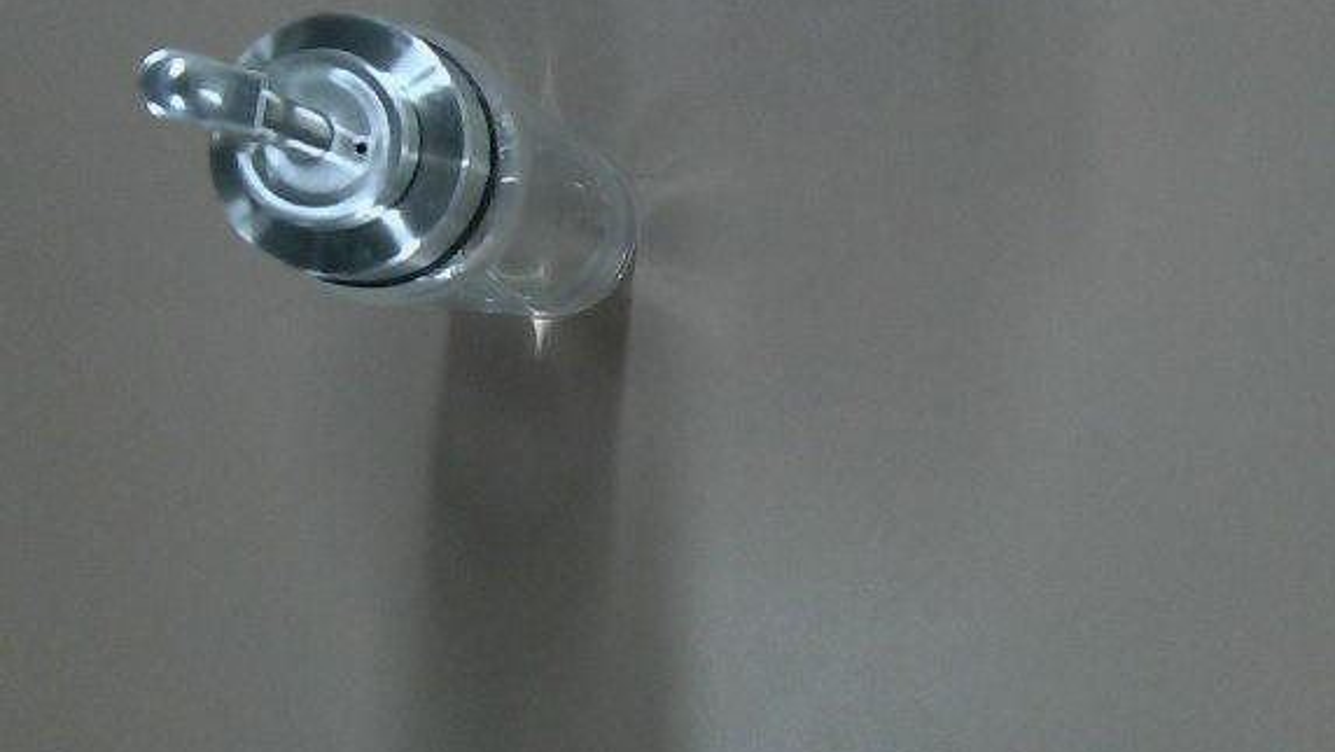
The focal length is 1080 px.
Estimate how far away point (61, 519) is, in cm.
37.7
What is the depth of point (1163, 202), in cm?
36.1
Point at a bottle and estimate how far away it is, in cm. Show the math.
Location: (381, 164)
Opposite edges: (374, 302), (398, 25)
Size in the image = √((398 − 374)² + (302 − 25)²) = 278 px
Real size ≈ 5.6 cm
Distance from the camera = focal length × real size / size in the image = 1080 × 5.6 / 278 = 21.8 cm
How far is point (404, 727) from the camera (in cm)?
37.1
